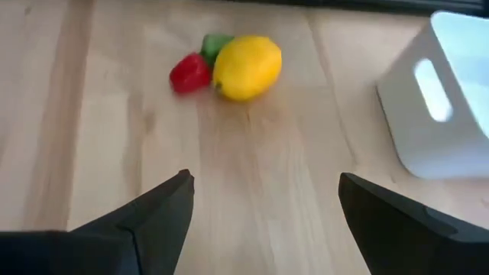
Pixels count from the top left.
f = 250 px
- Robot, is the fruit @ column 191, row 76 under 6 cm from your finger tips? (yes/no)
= No.
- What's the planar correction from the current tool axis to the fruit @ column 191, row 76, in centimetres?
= left: 5.6, up: 3.2
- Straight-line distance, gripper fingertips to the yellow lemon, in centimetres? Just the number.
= 11.9
